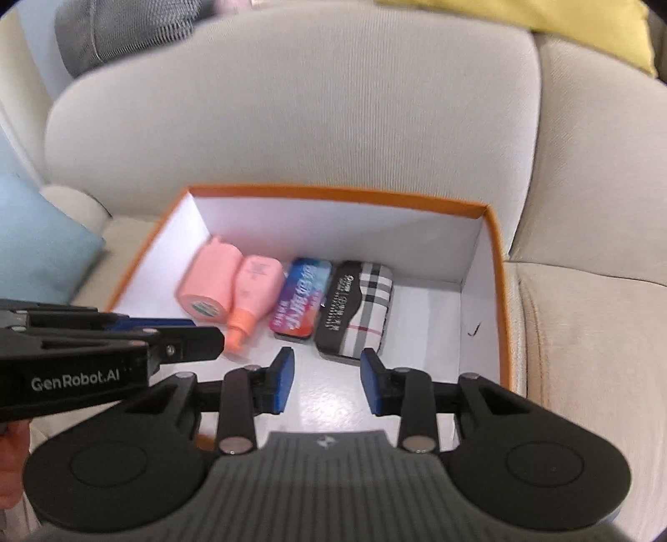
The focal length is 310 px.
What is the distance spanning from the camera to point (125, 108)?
1.147ft

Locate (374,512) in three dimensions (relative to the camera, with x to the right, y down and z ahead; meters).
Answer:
(0.007, 0.035, 0.039)

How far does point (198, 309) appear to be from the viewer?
0.275 m

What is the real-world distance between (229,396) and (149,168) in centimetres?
45.7

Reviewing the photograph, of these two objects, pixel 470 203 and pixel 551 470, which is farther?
pixel 470 203

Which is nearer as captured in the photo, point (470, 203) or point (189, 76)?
point (470, 203)

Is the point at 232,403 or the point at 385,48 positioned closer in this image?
the point at 232,403

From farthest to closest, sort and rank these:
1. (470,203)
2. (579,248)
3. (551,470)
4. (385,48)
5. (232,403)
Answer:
(579,248)
(385,48)
(470,203)
(232,403)
(551,470)

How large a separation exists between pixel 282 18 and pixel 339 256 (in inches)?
11.25

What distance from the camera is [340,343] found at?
0.258 meters

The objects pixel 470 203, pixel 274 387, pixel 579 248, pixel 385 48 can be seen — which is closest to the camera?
pixel 274 387

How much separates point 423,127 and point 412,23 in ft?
0.391

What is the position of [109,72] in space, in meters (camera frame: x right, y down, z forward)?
(-0.372, -0.355, 0.328)

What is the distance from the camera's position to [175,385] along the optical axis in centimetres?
8.2

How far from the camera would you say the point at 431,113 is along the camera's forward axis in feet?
0.895

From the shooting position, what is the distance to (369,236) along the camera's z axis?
10.62 inches

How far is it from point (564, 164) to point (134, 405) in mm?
400

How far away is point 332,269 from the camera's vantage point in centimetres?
31.4

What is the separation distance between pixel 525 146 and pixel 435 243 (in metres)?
0.160

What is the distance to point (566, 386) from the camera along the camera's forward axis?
0.224 metres

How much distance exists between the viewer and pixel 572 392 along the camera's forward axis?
219mm

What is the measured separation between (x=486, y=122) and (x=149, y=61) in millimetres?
452

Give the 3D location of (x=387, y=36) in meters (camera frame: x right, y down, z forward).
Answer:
(0.057, -0.255, 0.242)
